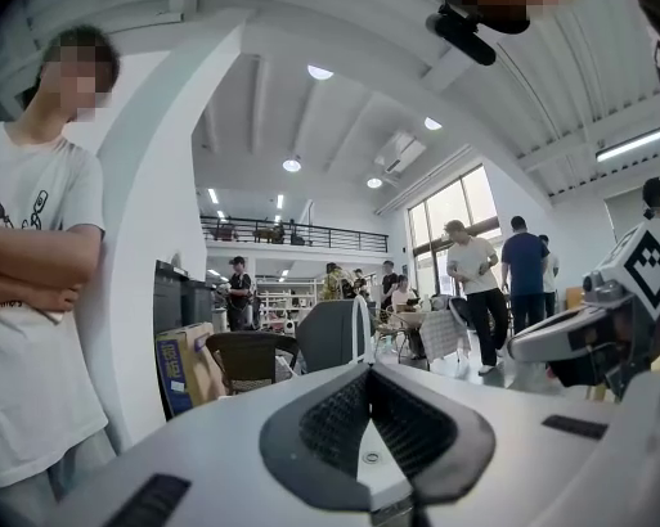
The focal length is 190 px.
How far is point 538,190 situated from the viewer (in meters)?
1.947

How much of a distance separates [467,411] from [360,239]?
715.2 centimetres

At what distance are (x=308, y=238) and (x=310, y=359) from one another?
19.308ft

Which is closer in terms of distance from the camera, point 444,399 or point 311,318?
point 444,399

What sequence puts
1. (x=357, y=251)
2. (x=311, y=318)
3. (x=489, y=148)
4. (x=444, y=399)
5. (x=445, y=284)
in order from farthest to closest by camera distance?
(x=357, y=251) → (x=445, y=284) → (x=489, y=148) → (x=311, y=318) → (x=444, y=399)

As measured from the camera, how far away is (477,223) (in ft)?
13.697

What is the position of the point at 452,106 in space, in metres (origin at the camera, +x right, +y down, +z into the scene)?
(0.973, -1.370, 1.196)

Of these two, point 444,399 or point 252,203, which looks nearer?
point 444,399

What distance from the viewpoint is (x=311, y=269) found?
6.878 m

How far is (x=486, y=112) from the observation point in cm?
128.6

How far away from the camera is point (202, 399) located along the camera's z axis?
759 millimetres

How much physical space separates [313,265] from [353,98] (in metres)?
5.069

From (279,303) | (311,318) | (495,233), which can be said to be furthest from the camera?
(279,303)

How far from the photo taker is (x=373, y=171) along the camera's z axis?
21.380 feet

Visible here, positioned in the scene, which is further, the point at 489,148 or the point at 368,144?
the point at 368,144

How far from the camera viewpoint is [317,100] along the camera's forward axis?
4.089 meters

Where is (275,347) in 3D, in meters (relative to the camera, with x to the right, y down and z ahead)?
(-0.276, 0.414, 0.924)

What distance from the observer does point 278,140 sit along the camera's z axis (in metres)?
5.534

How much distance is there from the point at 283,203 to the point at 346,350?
21.083ft

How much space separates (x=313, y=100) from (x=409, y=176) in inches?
145.70

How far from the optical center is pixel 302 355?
38.59 inches

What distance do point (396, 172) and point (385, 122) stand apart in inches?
79.43

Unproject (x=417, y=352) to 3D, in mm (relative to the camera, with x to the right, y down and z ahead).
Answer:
(1085, 1147, 2170)
